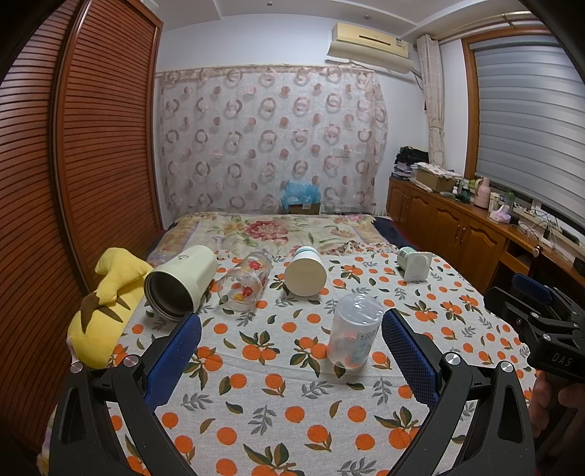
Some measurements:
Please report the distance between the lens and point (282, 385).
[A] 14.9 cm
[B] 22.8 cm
[B]
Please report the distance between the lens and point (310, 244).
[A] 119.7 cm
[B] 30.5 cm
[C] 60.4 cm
[A]
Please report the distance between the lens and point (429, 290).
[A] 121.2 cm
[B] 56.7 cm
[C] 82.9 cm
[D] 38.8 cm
[D]
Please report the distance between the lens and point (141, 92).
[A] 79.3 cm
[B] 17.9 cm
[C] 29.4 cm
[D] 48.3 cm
[A]
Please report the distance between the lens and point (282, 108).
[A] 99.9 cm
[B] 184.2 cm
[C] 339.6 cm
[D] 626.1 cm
[B]
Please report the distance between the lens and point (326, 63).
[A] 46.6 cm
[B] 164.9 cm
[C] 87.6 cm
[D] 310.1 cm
[B]
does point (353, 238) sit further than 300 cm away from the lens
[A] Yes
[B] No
[B]
